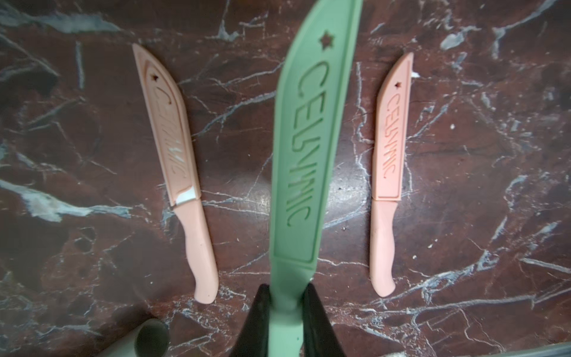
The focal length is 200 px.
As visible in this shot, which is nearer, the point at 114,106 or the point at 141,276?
the point at 114,106

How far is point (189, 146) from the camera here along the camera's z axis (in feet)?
0.396

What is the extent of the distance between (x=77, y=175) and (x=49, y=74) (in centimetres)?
5.5

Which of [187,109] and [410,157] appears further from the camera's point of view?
[410,157]

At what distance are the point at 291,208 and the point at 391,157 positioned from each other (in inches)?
3.77

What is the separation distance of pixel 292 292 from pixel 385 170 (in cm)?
9.6

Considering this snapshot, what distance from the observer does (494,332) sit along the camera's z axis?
0.723ft

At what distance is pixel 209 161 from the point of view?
13.1 cm

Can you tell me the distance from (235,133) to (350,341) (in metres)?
0.226

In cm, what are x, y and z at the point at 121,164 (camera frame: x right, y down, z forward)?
(-10.5, -0.9, 12.8)

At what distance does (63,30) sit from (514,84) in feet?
0.849

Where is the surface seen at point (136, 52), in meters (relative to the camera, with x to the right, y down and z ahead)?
(-0.076, -0.061, 0.103)

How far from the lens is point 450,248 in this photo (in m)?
0.172

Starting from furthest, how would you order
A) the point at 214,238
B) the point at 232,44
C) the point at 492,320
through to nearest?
the point at 492,320 > the point at 214,238 > the point at 232,44

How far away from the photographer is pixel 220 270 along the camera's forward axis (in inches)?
6.49

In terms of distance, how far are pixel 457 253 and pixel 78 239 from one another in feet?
0.996

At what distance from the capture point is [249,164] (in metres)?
0.134

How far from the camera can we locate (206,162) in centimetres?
13.1

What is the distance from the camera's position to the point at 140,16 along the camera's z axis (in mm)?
102

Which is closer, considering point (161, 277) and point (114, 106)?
point (114, 106)

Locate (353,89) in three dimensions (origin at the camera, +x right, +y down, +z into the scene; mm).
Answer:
(41, -50, 121)

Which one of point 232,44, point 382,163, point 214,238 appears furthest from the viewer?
point 214,238

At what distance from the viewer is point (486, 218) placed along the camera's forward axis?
16.3 cm
